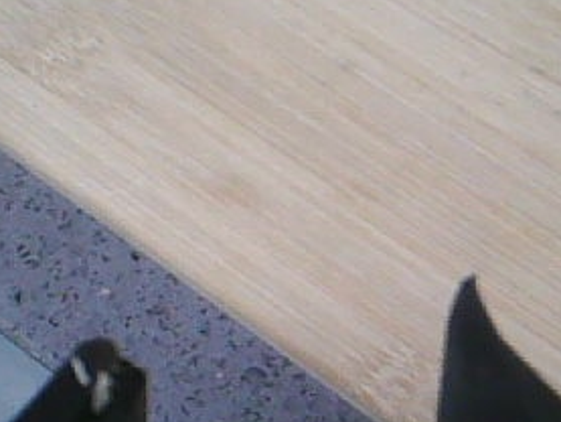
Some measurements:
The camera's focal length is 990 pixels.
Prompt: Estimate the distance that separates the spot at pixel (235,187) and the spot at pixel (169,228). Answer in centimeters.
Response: 2.2 centimeters

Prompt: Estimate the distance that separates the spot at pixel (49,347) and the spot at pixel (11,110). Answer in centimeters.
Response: 7.0 centimeters

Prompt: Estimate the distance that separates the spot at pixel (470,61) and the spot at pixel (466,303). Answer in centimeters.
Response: 7.9 centimeters

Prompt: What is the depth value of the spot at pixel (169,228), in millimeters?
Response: 281 millimeters

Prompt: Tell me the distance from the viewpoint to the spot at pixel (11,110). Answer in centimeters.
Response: 29.1 centimeters

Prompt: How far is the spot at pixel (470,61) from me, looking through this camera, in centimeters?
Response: 29.7 centimeters

